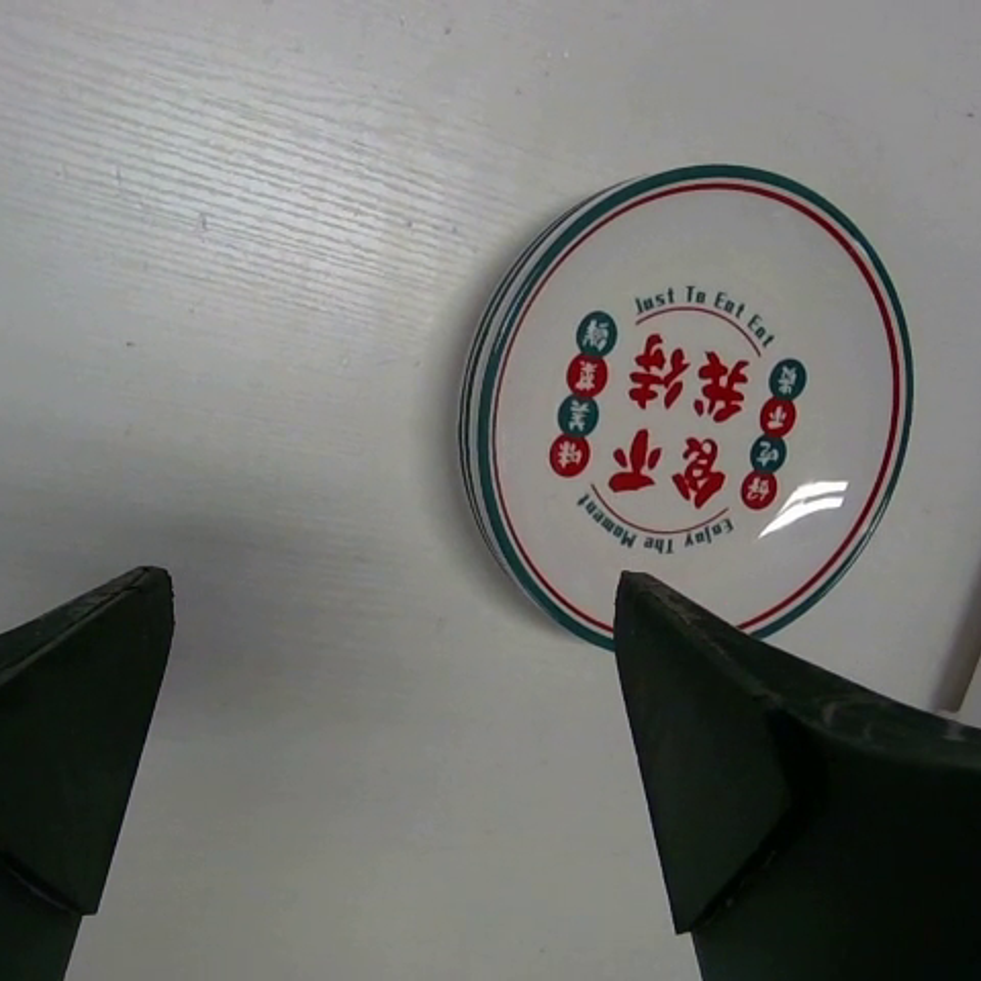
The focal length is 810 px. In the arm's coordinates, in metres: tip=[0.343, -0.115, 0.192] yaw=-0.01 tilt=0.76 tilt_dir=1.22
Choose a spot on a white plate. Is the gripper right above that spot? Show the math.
White plate: pixel (712, 315)
Spot straight below the gripper: (272, 462)
Offset right in the image ≈ 0.178 m
Offset up in the image ≈ 0.057 m
Image right, in the arm's axes = (cos(yaw), sin(yaw)) = (cos(-0.01), sin(-0.01)) = (1.000, -0.010)
Image up, in the arm's axes = (-sin(yaw), cos(yaw)) = (0.010, 1.000)
Move = offset right × image right + offset up × image up = 0.178 × (1.000, -0.010) + 0.057 × (0.010, 1.000) = (0.179, 0.055) m
New position = tip + move = (0.343, -0.115) + (0.179, 0.055) = (0.522, -0.060) m
Distance to move = √(0.179² + 0.055²) = 0.187 m
Lined up (within 0.02 m)? 0.187 ≥ 0.02, so no
